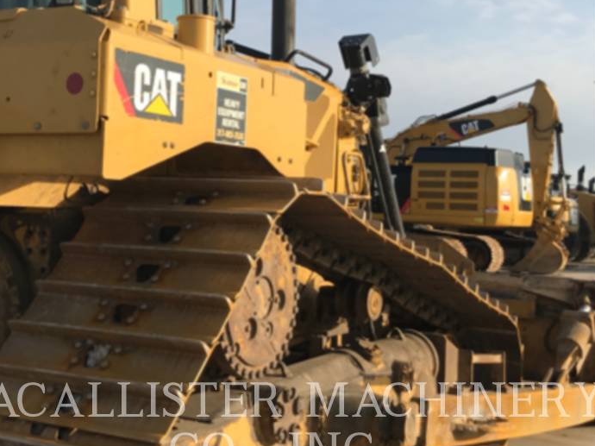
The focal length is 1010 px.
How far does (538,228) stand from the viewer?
19.6 meters

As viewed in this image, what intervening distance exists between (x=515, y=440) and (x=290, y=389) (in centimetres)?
328

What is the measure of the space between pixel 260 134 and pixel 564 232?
1578 cm

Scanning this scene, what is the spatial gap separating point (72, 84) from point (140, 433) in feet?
4.25

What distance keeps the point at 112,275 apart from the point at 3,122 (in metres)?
0.74

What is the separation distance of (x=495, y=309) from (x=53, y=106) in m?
3.81

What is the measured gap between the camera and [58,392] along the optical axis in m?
3.68

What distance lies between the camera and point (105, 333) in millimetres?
3759

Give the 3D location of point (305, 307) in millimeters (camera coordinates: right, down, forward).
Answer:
(44, 477, 5766)

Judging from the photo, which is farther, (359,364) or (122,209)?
(359,364)

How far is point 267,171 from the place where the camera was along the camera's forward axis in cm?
493

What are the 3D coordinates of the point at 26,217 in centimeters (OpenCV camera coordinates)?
(-127, -2, 469)

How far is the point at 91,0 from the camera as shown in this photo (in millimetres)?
4456

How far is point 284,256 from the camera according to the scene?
457cm

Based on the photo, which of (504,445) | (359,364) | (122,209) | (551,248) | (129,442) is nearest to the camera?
(129,442)

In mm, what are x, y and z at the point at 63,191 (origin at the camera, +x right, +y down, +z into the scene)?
(-1038, -138, 4436)

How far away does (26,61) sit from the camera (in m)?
3.84

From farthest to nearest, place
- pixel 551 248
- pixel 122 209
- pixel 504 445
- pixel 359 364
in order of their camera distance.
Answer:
pixel 551 248
pixel 504 445
pixel 359 364
pixel 122 209

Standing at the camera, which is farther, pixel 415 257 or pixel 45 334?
pixel 415 257

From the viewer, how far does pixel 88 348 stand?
12.4 feet

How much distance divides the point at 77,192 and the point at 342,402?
160cm

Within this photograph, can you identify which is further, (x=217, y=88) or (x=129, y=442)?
(x=217, y=88)

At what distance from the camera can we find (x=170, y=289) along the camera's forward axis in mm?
3821
